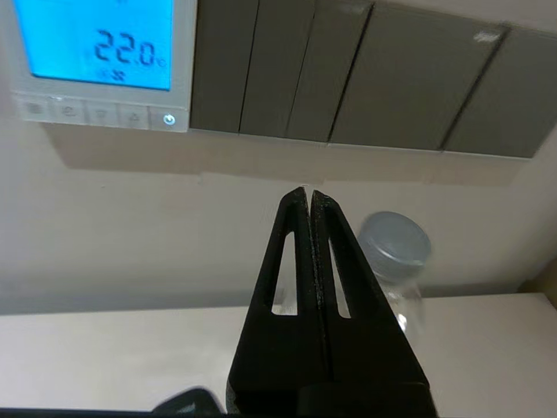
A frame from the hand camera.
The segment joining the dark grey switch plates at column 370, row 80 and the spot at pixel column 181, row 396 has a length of 245 millimetres.
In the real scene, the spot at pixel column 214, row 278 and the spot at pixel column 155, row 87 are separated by 193 millimetres, point to point.
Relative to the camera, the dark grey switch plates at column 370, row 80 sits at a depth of 216 millimetres.
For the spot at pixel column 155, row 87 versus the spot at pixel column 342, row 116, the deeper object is the spot at pixel column 342, row 116.
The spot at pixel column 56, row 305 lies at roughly 326 millimetres from the camera.
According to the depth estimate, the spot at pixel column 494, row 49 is 221 millimetres from the camera.
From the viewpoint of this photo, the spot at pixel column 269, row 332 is 77 millimetres away.
